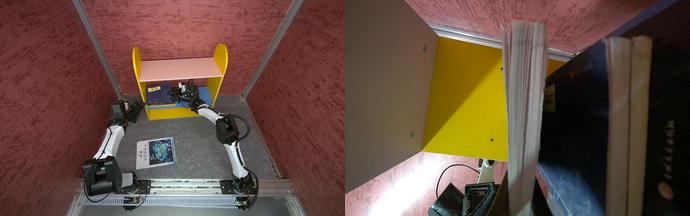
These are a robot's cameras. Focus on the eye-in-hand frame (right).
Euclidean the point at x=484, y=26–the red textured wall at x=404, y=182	28.1 inches
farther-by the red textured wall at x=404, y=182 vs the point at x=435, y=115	13.7 inches
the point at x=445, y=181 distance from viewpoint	23.6 inches
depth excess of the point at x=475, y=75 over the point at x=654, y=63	6.7 inches
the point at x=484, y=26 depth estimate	16.9 inches
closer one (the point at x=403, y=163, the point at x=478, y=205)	The point at x=478, y=205
